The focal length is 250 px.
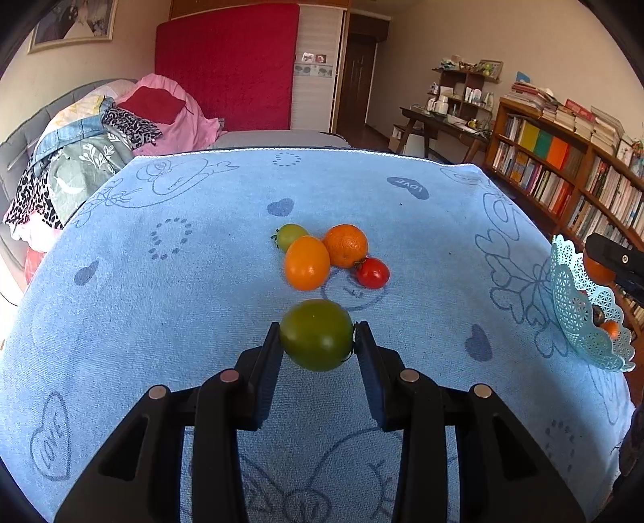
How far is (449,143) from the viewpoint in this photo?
214.4 centimetres

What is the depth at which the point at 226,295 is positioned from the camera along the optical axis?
0.598 feet

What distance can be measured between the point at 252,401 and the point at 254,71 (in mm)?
3110

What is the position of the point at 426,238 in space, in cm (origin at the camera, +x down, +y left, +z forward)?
(-3.2, -12.4, 26.8)

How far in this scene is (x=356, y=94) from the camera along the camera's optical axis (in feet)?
14.291

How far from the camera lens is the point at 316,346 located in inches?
3.89

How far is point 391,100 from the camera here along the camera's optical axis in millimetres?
3411

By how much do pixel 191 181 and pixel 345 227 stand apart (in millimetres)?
240

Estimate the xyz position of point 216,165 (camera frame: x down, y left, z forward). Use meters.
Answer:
(-0.160, 0.164, 0.348)

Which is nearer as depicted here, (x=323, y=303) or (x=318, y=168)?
(x=323, y=303)

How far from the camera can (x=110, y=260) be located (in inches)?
7.26

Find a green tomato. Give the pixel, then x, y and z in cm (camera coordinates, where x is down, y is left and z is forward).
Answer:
[316, 334], at (2.8, 0.1, 10.0)

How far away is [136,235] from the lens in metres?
0.215

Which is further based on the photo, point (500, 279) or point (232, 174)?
point (232, 174)

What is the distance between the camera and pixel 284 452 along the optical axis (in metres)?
0.111

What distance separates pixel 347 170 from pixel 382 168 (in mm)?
77

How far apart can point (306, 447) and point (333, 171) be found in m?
0.362

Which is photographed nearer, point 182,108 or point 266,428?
point 266,428
